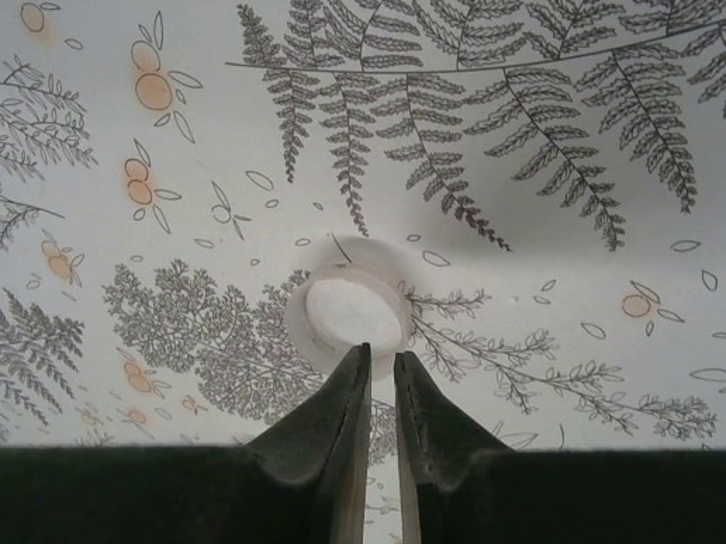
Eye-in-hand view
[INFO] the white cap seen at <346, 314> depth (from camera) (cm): 18.9
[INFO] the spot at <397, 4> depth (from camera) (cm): 13.7
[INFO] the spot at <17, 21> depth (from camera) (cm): 17.7
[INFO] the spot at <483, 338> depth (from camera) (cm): 17.6
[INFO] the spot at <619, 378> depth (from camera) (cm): 16.6
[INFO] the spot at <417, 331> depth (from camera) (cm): 18.3
